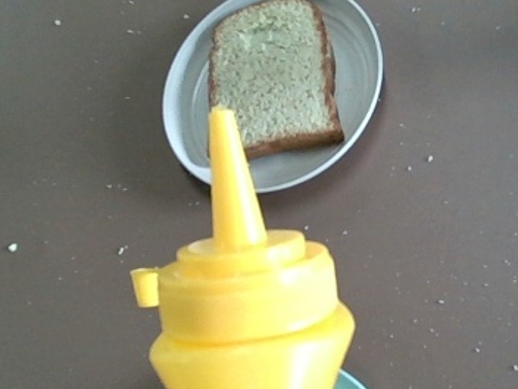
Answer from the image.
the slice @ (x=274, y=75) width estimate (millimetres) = 111
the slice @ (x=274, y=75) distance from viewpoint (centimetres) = 48
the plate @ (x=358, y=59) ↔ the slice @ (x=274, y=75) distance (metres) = 0.07
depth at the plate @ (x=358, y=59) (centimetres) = 47
